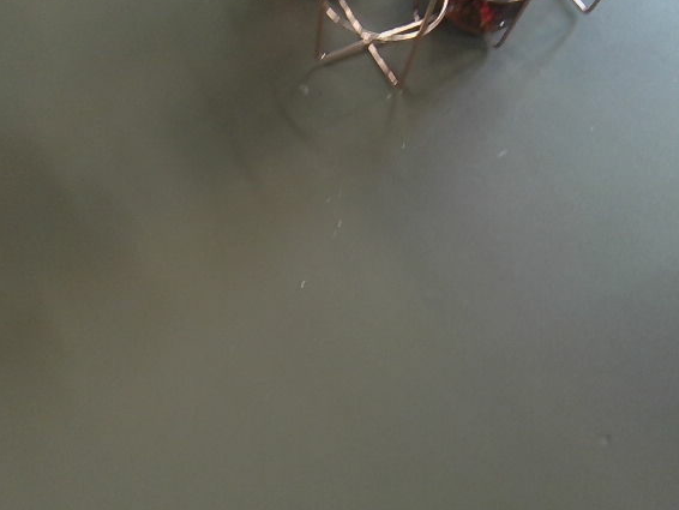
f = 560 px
the surface at [52, 276] depth from viewpoint ... 0.334 meters.
depth of the surface at [382, 109] ... 0.399 meters.
distance camera to the surface at [194, 11] ... 0.406 meters.
true distance the surface at [593, 106] to the surface at [600, 10] ... 0.094 meters.
range the surface at [194, 11] to the surface at [52, 276] ... 0.216 meters.
